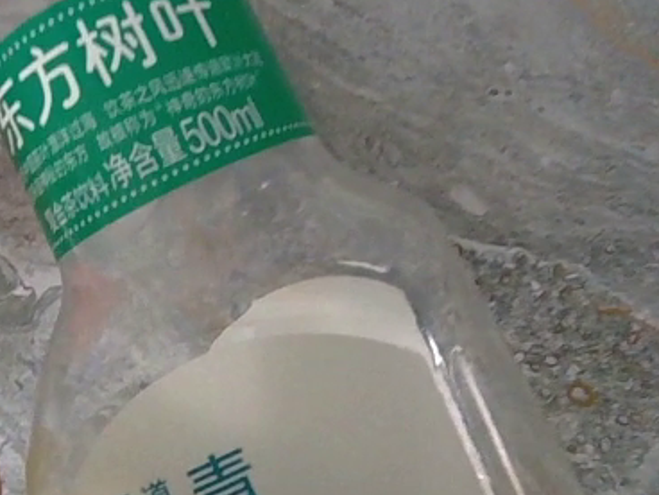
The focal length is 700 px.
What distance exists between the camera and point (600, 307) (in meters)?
0.131

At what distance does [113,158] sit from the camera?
0.092m

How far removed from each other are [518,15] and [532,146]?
2.5 cm

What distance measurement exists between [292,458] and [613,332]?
3.10 inches

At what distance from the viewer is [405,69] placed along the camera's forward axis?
130 mm

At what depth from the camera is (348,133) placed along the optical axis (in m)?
0.131

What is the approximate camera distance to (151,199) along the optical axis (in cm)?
9.2

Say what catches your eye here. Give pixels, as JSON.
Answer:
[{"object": "white-capped bottle", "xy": [282, 352]}]

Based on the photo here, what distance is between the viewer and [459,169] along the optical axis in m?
0.131

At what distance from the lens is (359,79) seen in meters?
0.130

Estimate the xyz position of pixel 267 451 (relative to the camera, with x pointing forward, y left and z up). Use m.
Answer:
(0.078, 0.007, -0.022)

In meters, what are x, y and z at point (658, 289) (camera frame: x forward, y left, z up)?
(0.130, -0.061, -0.008)

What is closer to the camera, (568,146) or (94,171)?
(94,171)

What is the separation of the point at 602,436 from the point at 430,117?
6.8 centimetres

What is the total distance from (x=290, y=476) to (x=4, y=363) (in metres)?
0.087

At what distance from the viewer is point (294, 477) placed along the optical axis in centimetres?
7.8

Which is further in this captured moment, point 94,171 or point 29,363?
point 29,363
